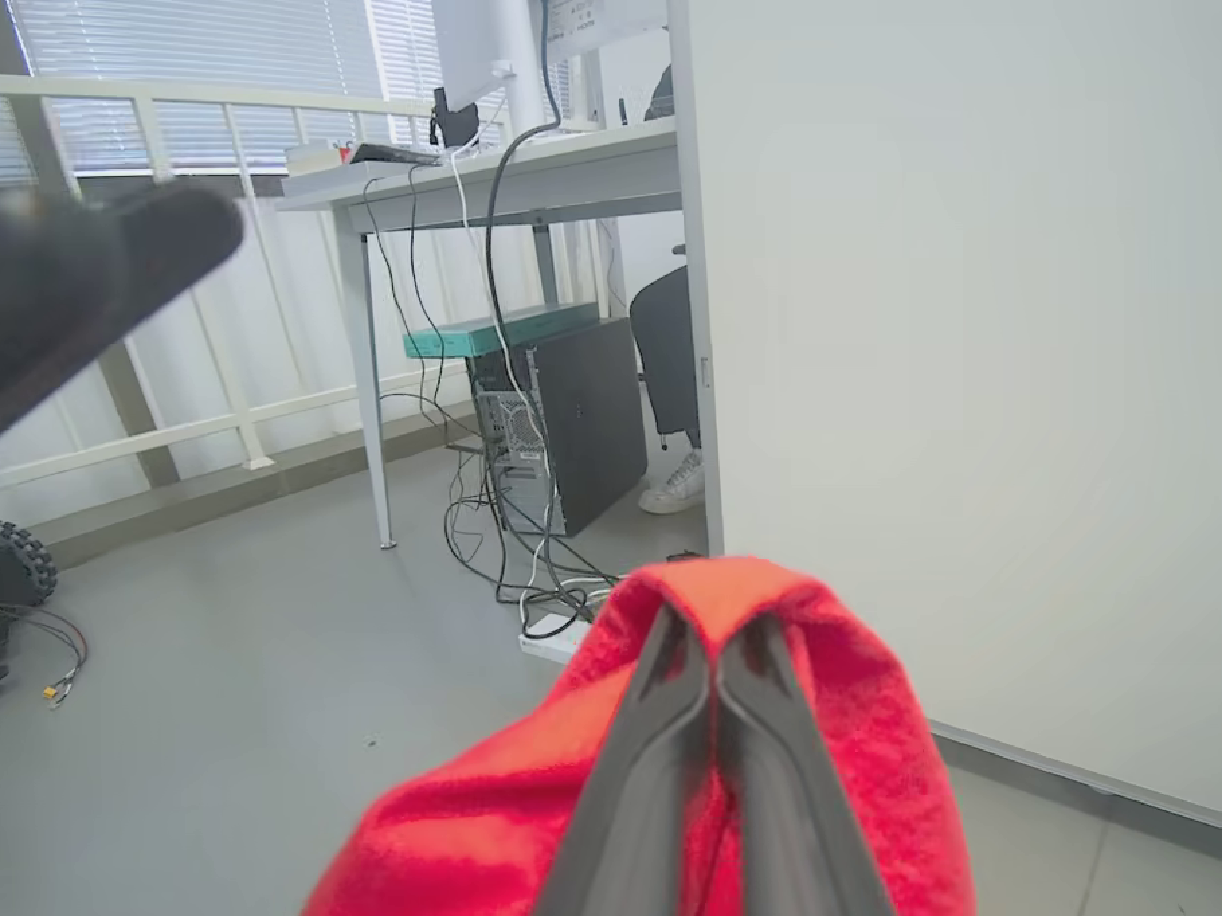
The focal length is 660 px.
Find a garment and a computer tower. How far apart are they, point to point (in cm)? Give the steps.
Garment: pixel (660, 313), depth ≈ 153.4 cm
Computer tower: pixel (576, 367), depth ≈ 159.1 cm
Gap in the image plane ≈ 23.3 cm
Depth gap = 159.1 - 153.4 = 5.7 cm
Distance = √(gap in the image plane² + depth gap²) = √(23.3² + 5.7²) = 24.0 cm
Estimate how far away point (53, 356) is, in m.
0.09
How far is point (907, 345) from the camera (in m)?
0.66
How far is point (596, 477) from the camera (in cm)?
173.2
